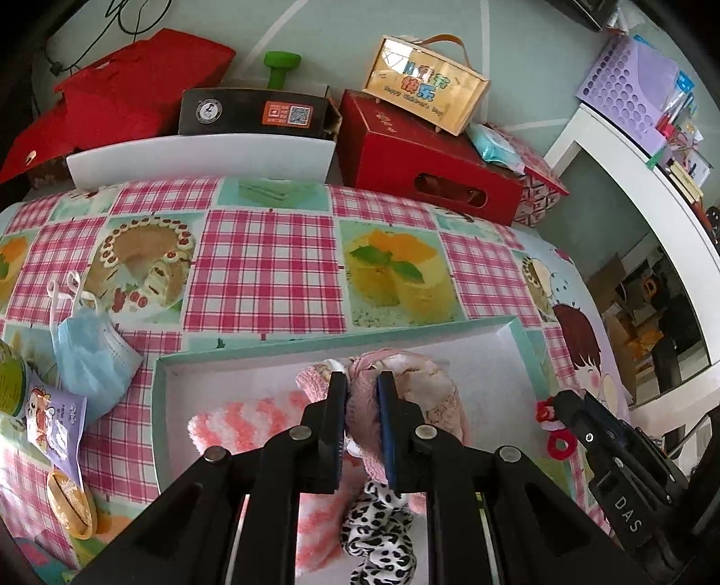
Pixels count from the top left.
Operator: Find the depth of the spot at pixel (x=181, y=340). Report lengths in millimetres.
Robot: The estimated depth of the spot at pixel (x=181, y=340) from the camera is 166 millimetres.
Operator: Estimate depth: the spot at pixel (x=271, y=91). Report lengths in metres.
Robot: The spot at pixel (x=271, y=91) sits 0.232 metres from the camera.
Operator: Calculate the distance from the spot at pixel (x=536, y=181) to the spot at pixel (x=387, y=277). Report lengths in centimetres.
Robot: Going straight from the spot at pixel (x=536, y=181) to the spot at pixel (x=387, y=277) covers 49.0 centimetres.
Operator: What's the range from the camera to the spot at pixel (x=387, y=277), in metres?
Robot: The distance between the lens and the spot at pixel (x=387, y=277) is 0.246 metres.
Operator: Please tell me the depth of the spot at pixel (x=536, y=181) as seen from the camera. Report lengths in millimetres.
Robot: From the lens, the spot at pixel (x=536, y=181) is about 462 millimetres away.
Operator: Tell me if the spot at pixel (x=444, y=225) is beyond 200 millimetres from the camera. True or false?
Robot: True.
